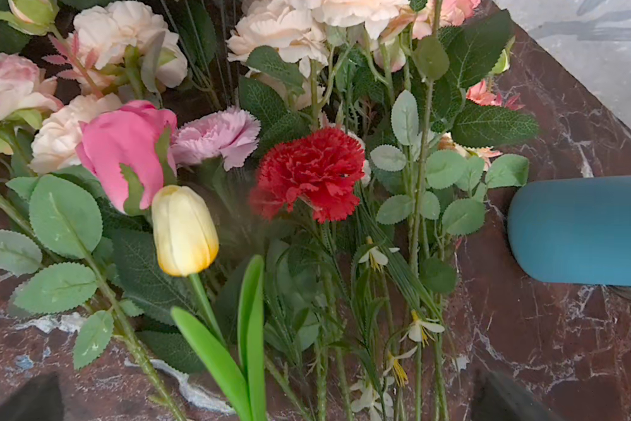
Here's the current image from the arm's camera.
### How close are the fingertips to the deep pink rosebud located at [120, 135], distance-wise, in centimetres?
16.8 cm from the fingertips.

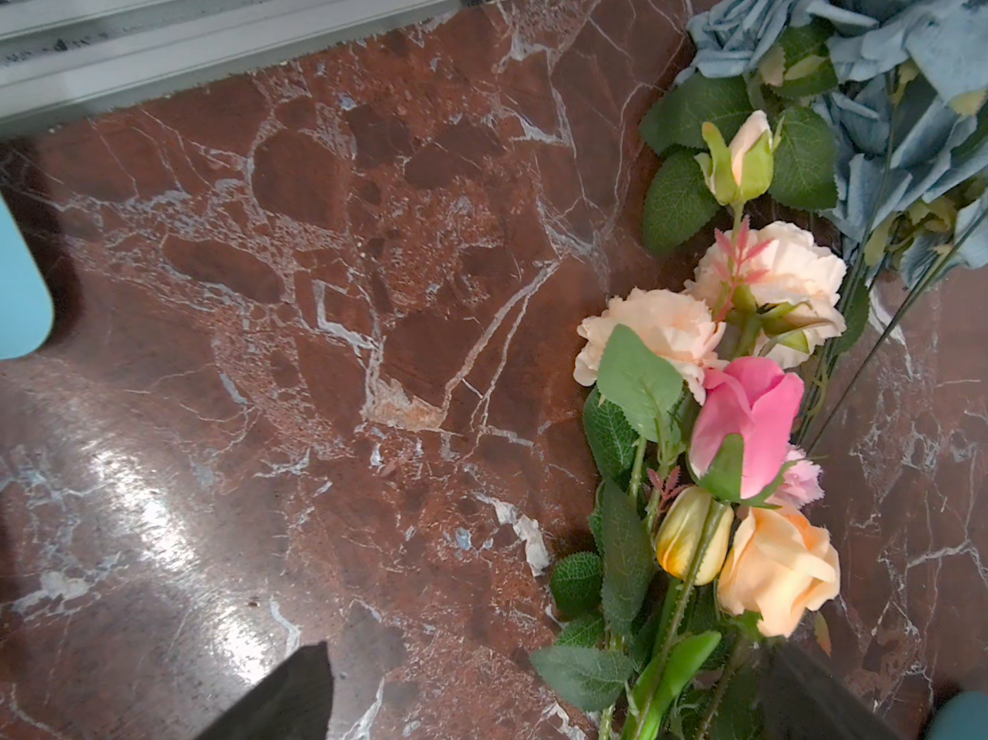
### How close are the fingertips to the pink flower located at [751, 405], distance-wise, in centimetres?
13.1 cm from the fingertips.

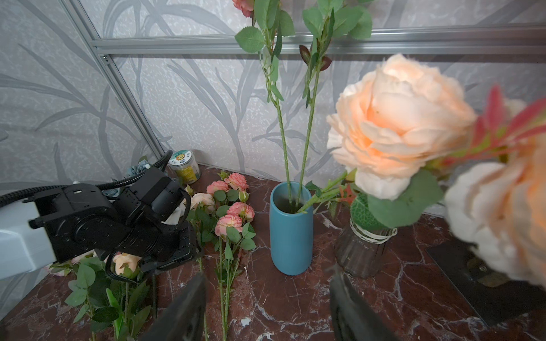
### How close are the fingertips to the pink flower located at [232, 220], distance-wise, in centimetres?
41.0 cm from the fingertips.

